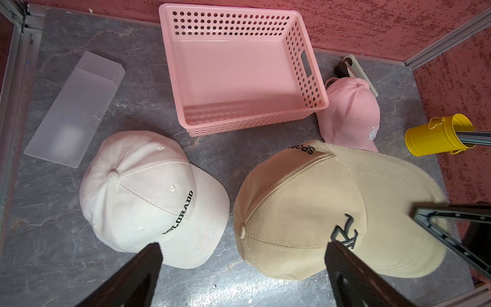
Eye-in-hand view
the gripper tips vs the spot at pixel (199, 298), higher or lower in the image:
higher
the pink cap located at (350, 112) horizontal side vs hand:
right
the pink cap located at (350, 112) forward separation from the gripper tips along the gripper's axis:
34.4 centimeters
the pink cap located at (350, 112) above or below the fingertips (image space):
above
